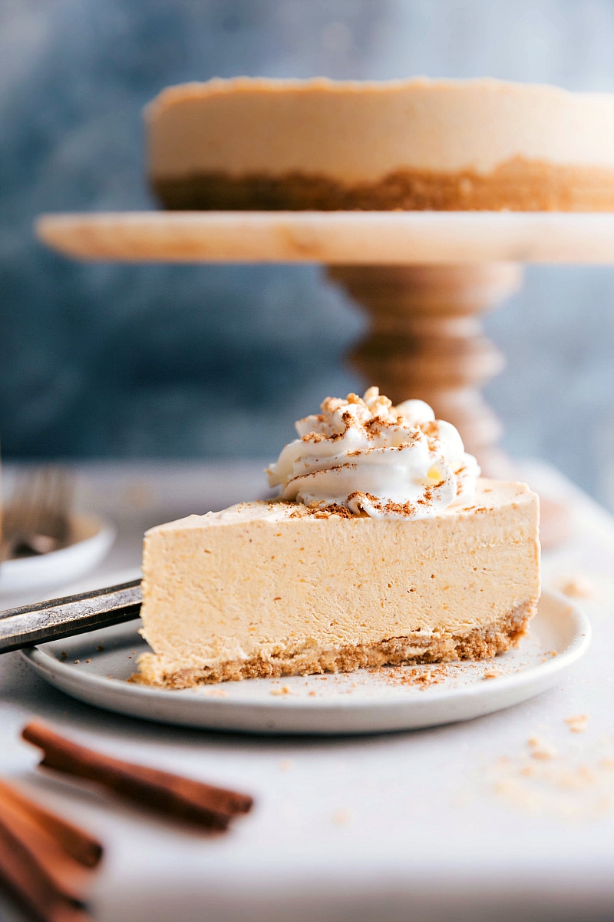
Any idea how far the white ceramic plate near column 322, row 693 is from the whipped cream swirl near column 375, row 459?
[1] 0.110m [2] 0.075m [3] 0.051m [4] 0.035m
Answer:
2
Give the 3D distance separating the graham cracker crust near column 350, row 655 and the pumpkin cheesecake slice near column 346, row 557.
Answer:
0.029m.
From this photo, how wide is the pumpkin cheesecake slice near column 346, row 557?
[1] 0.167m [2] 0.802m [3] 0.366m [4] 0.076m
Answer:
4
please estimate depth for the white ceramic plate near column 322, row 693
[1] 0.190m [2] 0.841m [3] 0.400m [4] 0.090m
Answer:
3
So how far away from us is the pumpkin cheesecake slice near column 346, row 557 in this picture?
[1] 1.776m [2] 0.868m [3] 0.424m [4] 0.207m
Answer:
3
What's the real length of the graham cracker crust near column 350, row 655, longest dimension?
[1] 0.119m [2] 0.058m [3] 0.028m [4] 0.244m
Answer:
1
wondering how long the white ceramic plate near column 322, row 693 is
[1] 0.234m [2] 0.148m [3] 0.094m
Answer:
2
